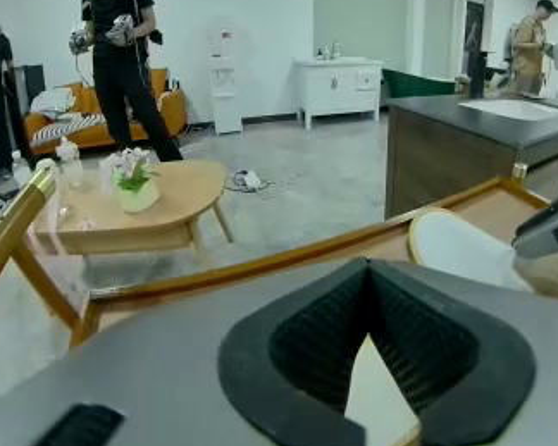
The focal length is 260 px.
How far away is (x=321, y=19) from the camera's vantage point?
8.301 feet

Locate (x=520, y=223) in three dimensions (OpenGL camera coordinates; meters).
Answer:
(0.349, -0.028, -0.290)

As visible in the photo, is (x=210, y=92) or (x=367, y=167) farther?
(x=210, y=92)

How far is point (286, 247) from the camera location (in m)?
1.36

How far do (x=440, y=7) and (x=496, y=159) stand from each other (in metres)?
4.17

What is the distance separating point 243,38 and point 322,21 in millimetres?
1022

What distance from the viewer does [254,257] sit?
4.381 ft

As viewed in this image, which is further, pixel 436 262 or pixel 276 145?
pixel 276 145

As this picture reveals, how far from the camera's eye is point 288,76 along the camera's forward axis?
2.85m

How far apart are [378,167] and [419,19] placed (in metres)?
2.69

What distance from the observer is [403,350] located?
9.4 cm

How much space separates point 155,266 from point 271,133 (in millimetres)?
1922

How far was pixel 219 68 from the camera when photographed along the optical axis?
249.5 centimetres

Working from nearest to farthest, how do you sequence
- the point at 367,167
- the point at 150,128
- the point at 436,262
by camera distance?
the point at 436,262 → the point at 150,128 → the point at 367,167

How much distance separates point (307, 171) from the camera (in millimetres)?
1986

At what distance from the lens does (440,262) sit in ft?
0.89

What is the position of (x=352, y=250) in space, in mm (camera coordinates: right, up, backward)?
(90, -37, -331)

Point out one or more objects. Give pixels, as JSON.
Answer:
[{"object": "person standing", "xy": [121, 50]}]
